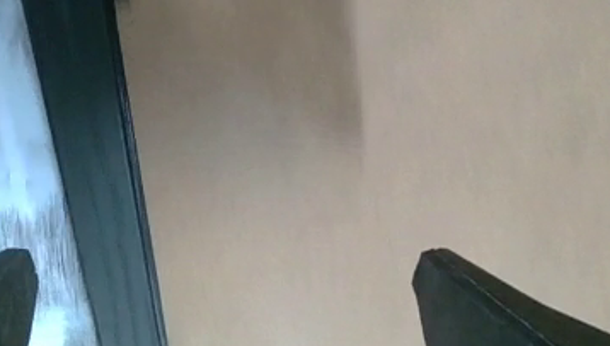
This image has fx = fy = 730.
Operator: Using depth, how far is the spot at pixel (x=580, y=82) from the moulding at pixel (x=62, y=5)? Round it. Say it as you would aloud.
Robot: Twelve centimetres
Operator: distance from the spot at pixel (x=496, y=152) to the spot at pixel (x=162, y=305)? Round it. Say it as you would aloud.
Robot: Ten centimetres
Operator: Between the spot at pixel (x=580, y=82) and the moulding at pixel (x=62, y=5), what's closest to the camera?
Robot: The moulding at pixel (x=62, y=5)
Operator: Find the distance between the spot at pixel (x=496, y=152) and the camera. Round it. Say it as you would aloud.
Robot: Nineteen centimetres
